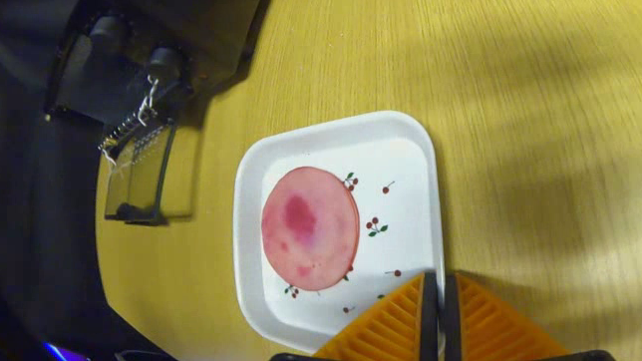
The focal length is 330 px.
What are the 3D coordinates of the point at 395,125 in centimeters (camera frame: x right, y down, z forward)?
(4.2, -3.6, 18.1)

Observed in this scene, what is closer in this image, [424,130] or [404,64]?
[424,130]

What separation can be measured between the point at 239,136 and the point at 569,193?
26.8cm

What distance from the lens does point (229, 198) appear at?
29.3 centimetres

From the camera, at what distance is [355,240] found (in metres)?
0.19

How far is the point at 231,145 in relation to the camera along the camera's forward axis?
306 millimetres

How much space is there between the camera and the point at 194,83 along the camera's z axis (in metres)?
0.29

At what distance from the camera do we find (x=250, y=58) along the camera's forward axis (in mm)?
323

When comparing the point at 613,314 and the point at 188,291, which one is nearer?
the point at 613,314

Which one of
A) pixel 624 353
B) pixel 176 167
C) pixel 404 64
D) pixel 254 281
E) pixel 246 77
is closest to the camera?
pixel 624 353

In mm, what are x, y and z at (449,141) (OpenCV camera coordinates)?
(71, -25, 171)

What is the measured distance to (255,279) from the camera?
9.48 inches

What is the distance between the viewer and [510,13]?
156 mm

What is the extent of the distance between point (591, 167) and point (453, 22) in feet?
0.47

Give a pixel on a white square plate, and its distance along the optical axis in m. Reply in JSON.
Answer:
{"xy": [398, 174], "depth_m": 0.184}

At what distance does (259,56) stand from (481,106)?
0.24 metres

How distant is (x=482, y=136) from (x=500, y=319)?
4.41 inches

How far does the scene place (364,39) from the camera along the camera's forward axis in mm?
227
